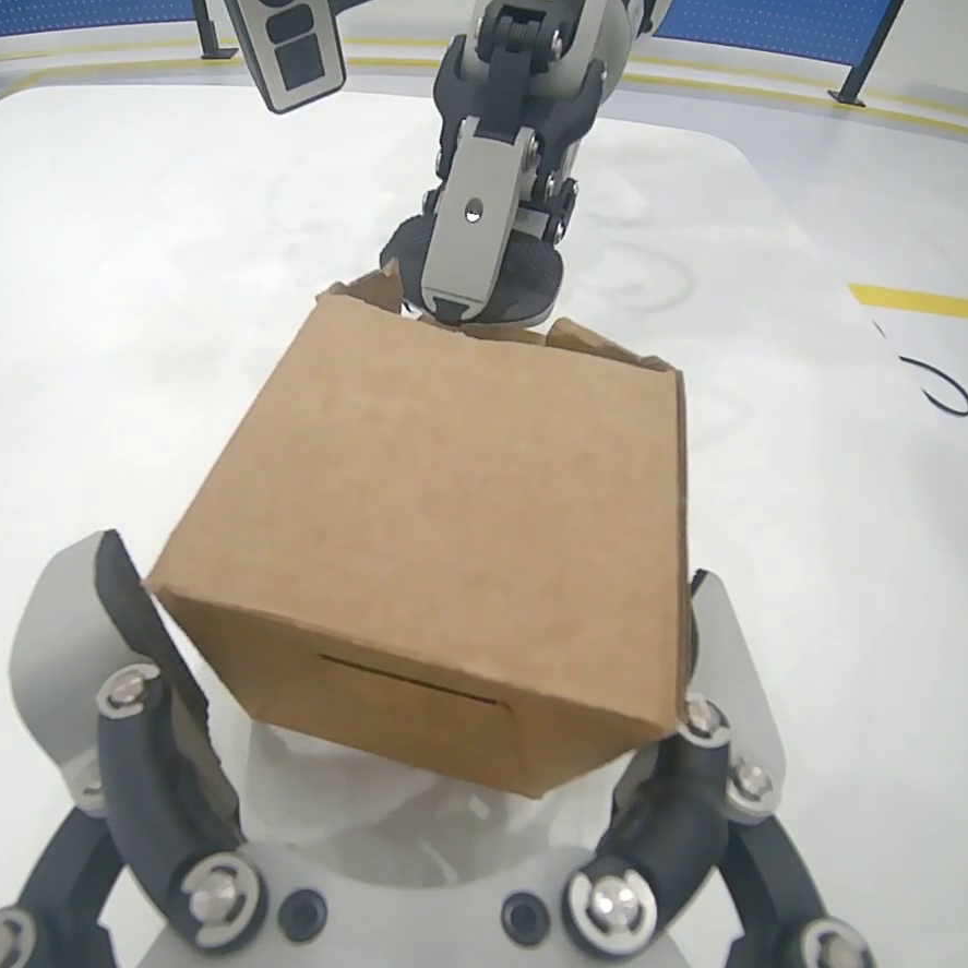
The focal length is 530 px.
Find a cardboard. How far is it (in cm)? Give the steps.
Position in the image: (431, 550)
Endpoints: (215, 465), (686, 599)
Size in pixels = √((686 − 215)² + (599 − 465)²) = 490 px
Physical size ≈ 7.9 cm
Distance from the camera = focal length × physical size / size in pixels = 530 × 7.9 / 490 = 8.5 cm
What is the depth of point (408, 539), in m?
0.080
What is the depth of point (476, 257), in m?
0.150
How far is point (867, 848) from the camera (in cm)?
13.5
